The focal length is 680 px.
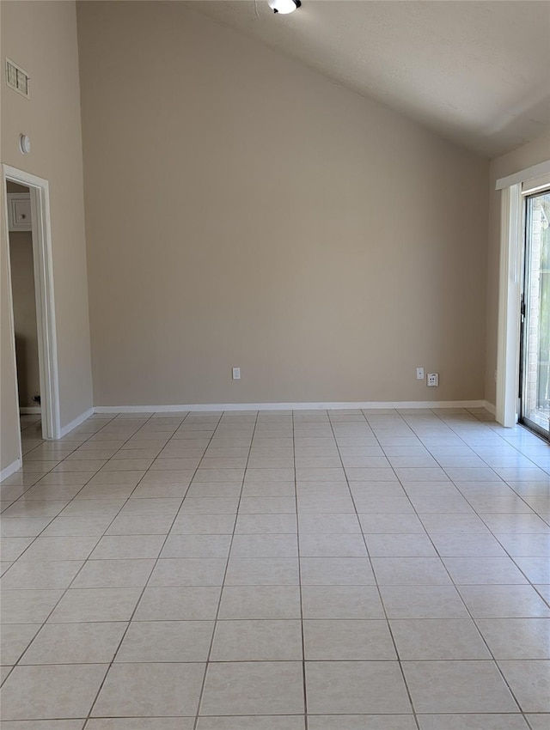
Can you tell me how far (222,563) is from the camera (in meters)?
2.97

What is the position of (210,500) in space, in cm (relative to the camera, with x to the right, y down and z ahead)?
(-36, 76, 380)

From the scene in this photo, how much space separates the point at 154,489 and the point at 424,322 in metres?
3.04

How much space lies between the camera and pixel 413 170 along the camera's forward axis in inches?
230

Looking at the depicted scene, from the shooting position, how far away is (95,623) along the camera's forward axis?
8.16ft

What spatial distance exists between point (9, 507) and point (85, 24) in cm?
412

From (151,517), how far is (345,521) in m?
1.01

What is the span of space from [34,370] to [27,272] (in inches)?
34.6

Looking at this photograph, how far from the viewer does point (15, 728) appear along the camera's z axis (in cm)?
193

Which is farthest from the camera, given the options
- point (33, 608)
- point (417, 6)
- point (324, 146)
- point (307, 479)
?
point (324, 146)

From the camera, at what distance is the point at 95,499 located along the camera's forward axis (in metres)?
3.86

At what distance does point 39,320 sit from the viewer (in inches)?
199

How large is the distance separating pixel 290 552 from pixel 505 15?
266 centimetres

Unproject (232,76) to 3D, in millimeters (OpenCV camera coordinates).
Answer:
(-361, -2451, 5738)

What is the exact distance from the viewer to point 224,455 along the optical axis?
185 inches

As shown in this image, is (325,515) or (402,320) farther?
(402,320)

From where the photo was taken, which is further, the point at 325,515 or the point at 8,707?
the point at 325,515

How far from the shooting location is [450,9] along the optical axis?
332cm

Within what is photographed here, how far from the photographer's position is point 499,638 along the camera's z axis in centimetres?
233

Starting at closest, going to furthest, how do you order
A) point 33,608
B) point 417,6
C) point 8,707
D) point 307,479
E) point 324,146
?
point 8,707, point 33,608, point 417,6, point 307,479, point 324,146

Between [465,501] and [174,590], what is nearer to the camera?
[174,590]

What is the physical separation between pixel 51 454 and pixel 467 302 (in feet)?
12.0

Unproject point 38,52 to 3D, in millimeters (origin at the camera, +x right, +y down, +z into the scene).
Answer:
(-1679, -2215, 4801)
